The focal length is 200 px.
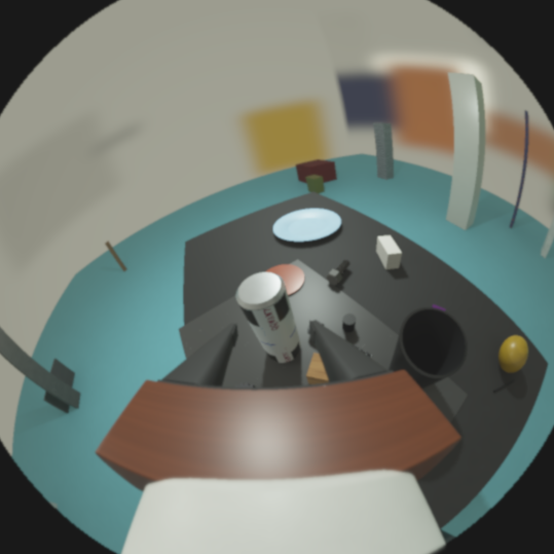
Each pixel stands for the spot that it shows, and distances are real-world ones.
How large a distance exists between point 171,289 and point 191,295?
55.69 inches

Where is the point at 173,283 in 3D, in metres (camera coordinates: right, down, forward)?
(-0.981, 0.058, 1.690)

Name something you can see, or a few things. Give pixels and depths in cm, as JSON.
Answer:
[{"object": "cube", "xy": [317, 371], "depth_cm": 21.7}, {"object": "plate", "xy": [306, 224], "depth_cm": 55.2}, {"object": "bolt", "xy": [336, 273], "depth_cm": 34.5}, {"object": "coaster", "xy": [290, 277], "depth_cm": 39.9}, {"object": "can", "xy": [270, 315], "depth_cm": 19.2}, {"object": "cap", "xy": [348, 323], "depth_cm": 26.7}]

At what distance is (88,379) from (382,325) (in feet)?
6.783

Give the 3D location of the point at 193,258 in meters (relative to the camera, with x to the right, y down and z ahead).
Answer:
(-0.255, -0.057, 0.568)

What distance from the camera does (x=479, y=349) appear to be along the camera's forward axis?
0.177 m

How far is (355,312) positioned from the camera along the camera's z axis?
0.304 meters

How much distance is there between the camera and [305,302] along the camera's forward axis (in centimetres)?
34.5

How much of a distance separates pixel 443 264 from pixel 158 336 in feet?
5.213

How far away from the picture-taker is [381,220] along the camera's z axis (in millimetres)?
1700

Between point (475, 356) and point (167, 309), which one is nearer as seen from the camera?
point (475, 356)

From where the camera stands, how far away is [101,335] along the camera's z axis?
4.438 ft

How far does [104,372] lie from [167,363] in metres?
0.723

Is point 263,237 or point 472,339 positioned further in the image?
point 263,237

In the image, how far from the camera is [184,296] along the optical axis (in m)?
0.438

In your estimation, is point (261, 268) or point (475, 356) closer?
point (475, 356)

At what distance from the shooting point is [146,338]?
122.5 centimetres

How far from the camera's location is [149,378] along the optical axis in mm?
959
